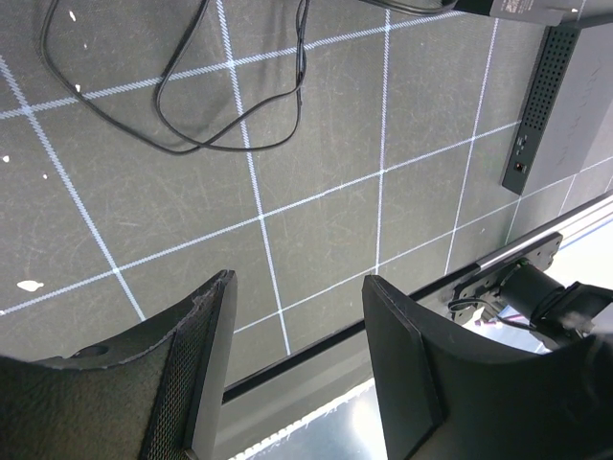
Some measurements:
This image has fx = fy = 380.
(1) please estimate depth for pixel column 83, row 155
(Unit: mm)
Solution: 203
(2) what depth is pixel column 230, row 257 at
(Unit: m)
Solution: 0.287
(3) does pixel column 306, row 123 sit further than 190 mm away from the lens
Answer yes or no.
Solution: yes
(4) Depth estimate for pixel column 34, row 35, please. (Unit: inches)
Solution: 6.6
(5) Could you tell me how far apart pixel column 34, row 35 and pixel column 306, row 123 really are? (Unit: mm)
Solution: 153
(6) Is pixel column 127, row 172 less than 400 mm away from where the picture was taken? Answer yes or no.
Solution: yes
